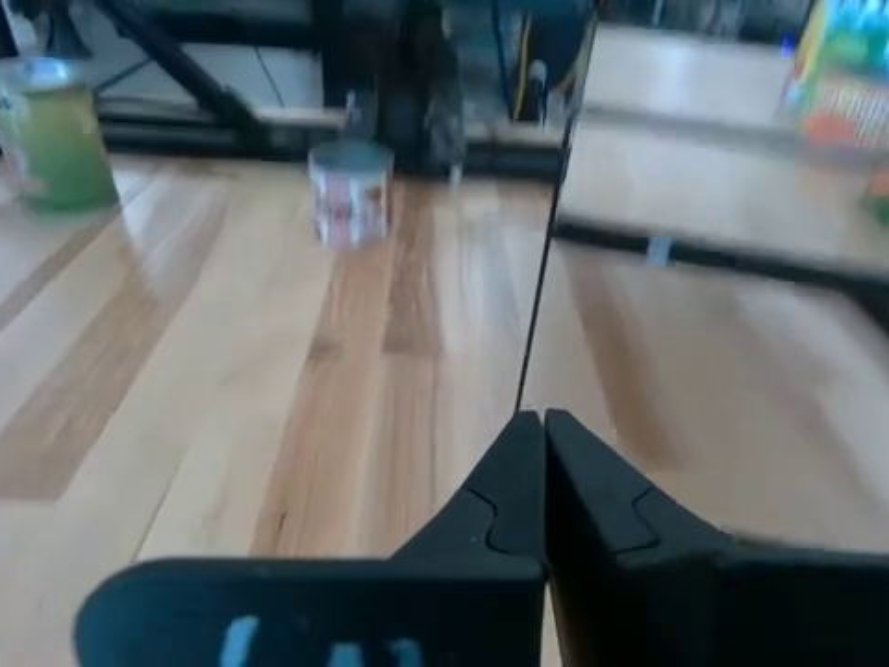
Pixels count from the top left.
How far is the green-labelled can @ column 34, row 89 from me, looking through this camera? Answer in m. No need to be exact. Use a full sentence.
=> The green-labelled can @ column 34, row 89 sits 0.41 meters from the camera.
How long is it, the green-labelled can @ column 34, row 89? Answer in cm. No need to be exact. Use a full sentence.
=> The longest visible dimension of the green-labelled can @ column 34, row 89 is 11 centimeters.
